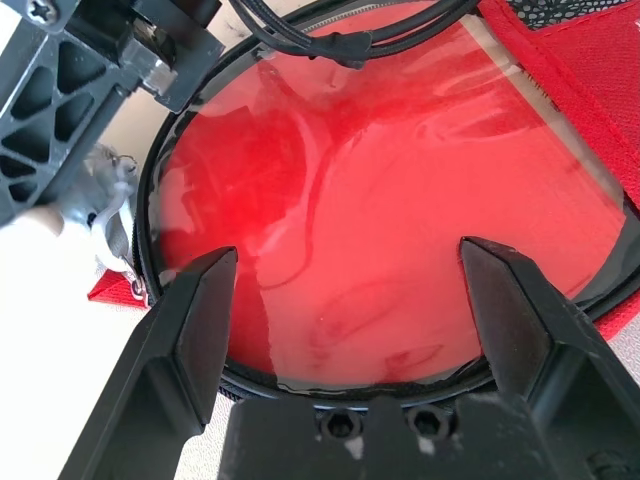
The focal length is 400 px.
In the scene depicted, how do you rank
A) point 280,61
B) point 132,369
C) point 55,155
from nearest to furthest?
1. point 132,369
2. point 55,155
3. point 280,61

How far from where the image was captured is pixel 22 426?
149 mm

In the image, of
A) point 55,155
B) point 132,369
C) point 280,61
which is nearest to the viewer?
point 132,369

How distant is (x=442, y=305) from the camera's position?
125 mm

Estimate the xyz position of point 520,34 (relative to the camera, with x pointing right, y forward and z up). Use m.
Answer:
(0.077, 0.150, 0.080)

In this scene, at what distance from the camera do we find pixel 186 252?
0.503ft

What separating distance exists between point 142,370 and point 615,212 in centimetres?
14.2

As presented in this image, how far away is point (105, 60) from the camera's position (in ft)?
0.376

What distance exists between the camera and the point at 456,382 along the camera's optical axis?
0.377 ft

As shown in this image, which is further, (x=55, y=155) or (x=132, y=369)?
(x=55, y=155)

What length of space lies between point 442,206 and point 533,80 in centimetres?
6.1

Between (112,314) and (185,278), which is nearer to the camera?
(185,278)

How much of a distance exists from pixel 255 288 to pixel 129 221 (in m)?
0.065

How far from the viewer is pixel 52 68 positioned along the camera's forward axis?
0.373 feet

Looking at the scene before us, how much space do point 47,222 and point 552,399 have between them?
0.169 m

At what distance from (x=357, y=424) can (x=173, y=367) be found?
0.039 metres

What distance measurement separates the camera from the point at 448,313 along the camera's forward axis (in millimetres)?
124

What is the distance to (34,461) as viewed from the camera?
142mm

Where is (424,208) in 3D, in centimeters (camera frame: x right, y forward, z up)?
(3.6, 13.9, 1.2)

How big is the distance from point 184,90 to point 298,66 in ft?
0.210

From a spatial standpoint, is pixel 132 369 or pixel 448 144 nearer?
pixel 132 369

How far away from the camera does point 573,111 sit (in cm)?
13.6

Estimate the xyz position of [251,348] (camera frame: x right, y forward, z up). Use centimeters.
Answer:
(-2.4, 13.3, -3.6)
